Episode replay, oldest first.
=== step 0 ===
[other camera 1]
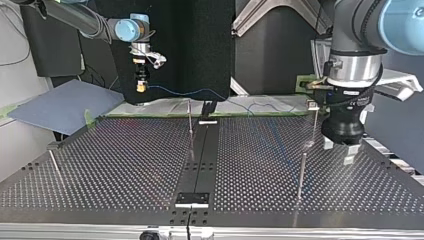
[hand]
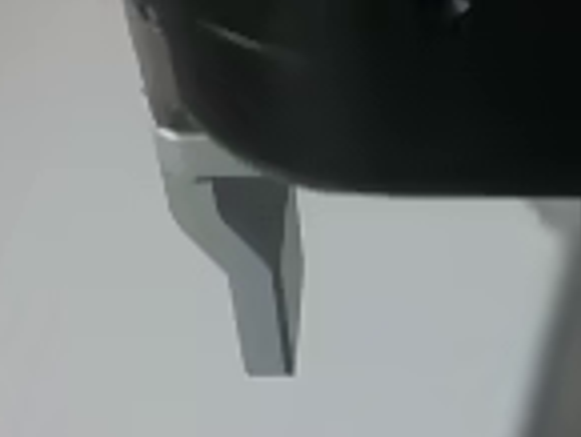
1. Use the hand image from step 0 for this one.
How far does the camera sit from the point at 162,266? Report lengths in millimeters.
about 455 mm
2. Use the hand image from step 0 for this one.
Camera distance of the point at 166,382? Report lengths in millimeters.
about 419 mm
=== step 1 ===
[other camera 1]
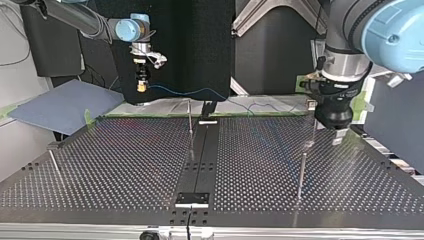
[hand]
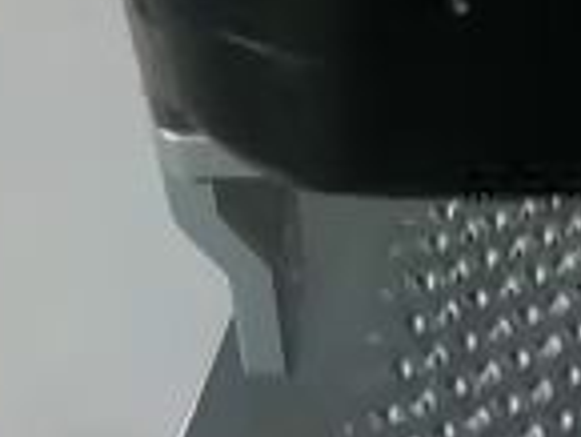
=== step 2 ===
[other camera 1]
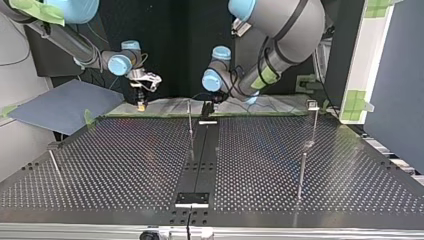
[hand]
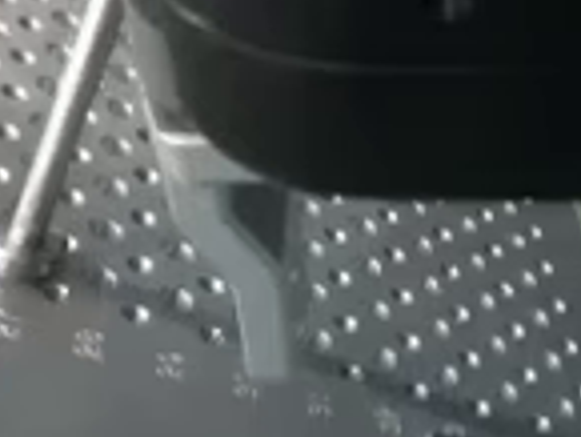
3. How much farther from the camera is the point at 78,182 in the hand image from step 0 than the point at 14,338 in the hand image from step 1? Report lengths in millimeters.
72 mm
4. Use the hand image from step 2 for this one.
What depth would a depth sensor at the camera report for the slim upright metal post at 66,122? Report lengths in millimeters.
about 285 mm
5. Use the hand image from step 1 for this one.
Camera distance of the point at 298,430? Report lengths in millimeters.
about 405 mm
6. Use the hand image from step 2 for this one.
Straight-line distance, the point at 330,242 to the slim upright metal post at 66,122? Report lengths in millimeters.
about 109 mm
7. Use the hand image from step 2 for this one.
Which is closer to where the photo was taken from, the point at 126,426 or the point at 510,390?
the point at 126,426
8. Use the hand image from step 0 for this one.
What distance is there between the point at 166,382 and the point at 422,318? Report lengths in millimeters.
about 93 mm
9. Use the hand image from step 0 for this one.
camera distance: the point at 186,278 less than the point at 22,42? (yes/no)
yes
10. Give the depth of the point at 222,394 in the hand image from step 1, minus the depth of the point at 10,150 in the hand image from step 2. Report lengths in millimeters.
67 mm
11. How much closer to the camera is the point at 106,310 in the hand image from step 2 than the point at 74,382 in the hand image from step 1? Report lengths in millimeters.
97 mm
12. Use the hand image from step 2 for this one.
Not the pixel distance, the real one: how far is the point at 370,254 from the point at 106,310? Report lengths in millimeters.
about 97 mm
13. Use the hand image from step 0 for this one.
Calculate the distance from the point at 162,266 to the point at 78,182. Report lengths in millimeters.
about 55 mm
